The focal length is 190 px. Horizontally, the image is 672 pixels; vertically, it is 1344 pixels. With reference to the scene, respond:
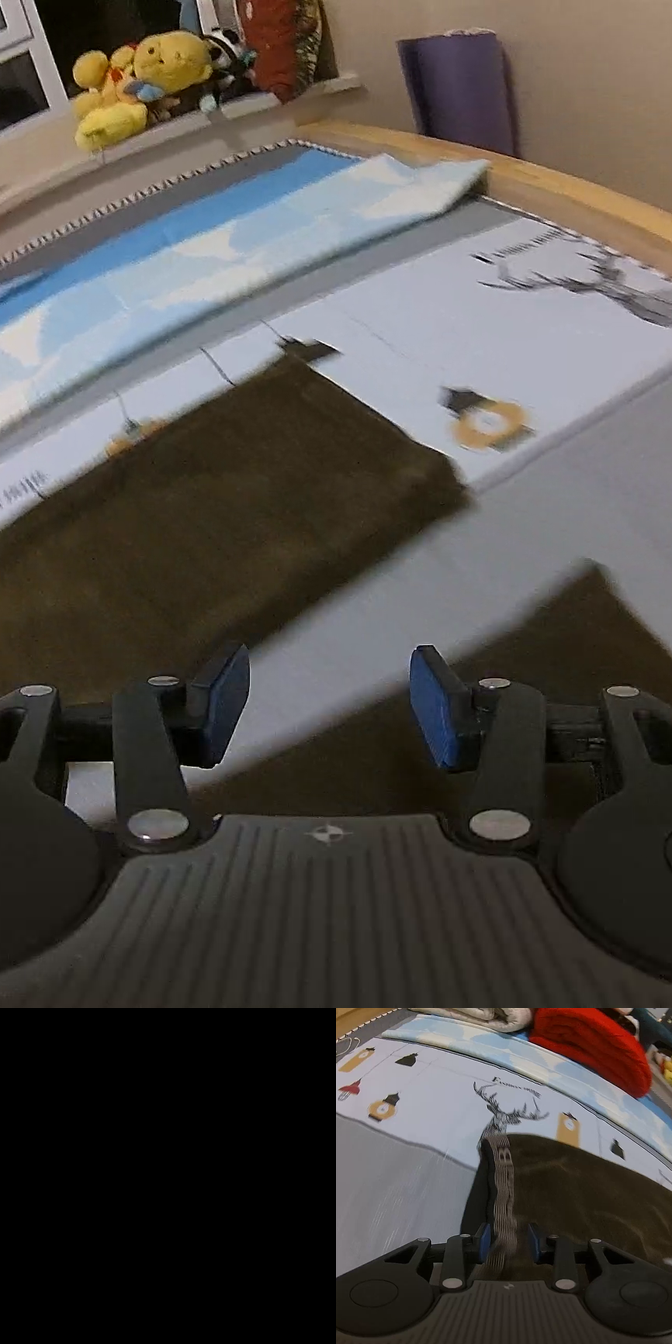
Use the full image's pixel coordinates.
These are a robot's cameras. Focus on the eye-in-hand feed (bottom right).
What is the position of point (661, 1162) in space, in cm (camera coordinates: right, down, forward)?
(58.3, -5.5, 53.8)

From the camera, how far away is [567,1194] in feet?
1.04

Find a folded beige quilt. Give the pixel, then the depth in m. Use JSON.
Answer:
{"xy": [489, 1018], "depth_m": 0.536}

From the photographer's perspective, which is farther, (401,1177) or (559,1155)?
(559,1155)

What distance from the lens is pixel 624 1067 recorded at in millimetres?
568

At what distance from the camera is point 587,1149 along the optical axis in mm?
418

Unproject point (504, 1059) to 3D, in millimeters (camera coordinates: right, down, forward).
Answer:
(0, -337, 482)

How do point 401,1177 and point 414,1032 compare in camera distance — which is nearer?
point 401,1177

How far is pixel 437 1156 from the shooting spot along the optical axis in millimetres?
302

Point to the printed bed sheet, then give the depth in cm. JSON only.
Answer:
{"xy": [425, 1111], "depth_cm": 33.4}

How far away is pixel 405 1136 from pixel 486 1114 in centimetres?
16.3

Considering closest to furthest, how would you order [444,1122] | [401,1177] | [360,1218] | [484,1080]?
1. [360,1218]
2. [401,1177]
3. [444,1122]
4. [484,1080]

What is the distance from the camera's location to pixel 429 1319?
41 mm

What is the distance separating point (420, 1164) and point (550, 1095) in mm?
371

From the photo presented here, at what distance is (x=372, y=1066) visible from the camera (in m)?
0.35

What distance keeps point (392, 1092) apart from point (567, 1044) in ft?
2.10

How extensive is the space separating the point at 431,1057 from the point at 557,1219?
0.49 meters

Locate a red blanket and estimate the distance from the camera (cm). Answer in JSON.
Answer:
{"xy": [593, 1043], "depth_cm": 53.7}

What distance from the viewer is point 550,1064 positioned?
0.57 metres

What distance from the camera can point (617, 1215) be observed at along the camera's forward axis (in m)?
0.34
